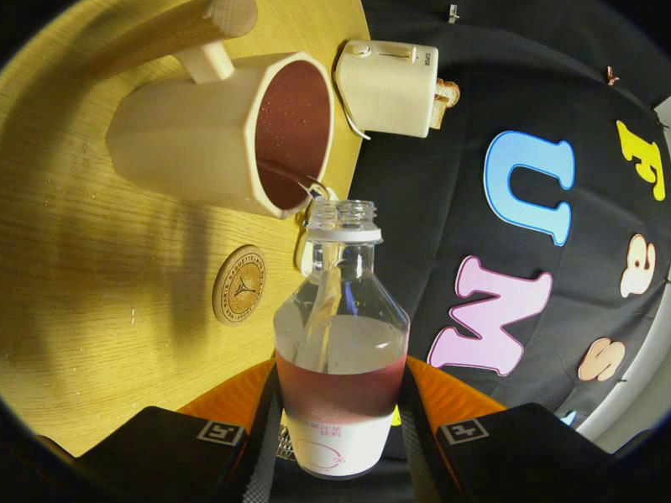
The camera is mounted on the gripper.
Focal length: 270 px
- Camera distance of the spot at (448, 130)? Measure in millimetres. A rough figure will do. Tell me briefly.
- Around 613 millimetres.
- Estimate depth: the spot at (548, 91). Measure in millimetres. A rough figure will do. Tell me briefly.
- Approximately 532 millimetres.
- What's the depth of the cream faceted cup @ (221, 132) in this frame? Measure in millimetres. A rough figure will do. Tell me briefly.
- I'd estimate 70 millimetres.
